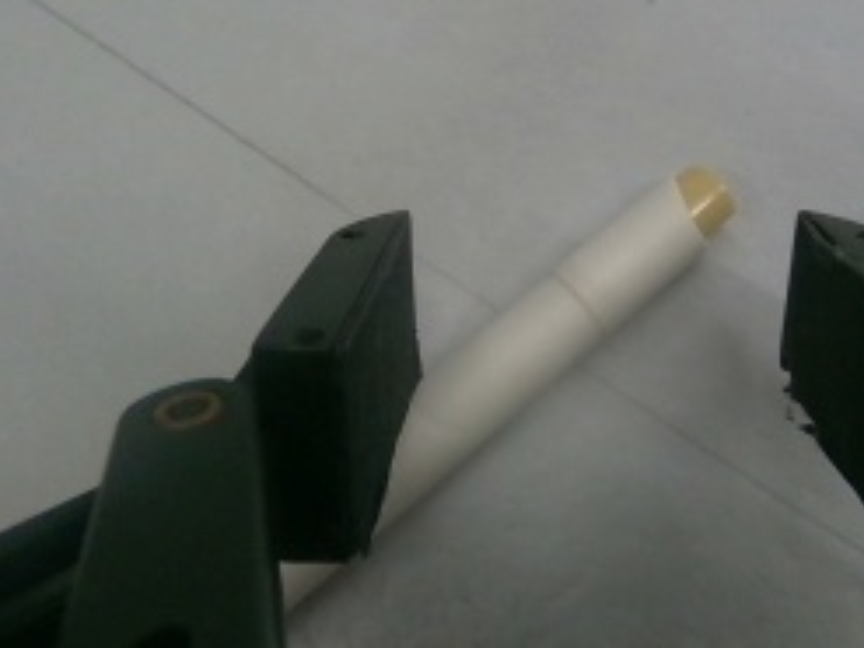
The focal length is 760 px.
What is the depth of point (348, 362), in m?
0.067
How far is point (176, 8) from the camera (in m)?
0.134
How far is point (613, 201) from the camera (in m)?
0.125
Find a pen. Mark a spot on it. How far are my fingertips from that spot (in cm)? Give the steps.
Where the fingertips would meet: pixel (593, 270), depth ≈ 11.2 cm
Pen: pixel (564, 309), depth ≈ 11.3 cm
Forward = object depth − fingertip depth = 11.3 − 11.2 = 0.1 cm
Right of the fingertips ≈ -0.4 cm
Down from the fingertips ≈ 0.6 cm
Distance = √(forward² + right² + down²) = √(0.1² + (-0.4)² + 0.6²) = 0.7 cm
